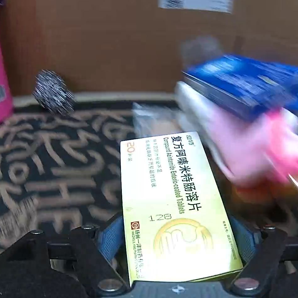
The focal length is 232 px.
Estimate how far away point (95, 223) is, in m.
0.166
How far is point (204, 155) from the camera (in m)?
0.159
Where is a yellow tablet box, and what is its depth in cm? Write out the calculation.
Position in the image: (175, 209)
Edges: (123, 215), (222, 202)
Size in pixels = √((222 - 123)² + (215 - 202)²) = 100 px
True size ≈ 5.9 cm
Distance = focal length · true size / size in pixels = 232 · 5.9 / 100 = 13.7 cm
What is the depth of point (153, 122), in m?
0.244
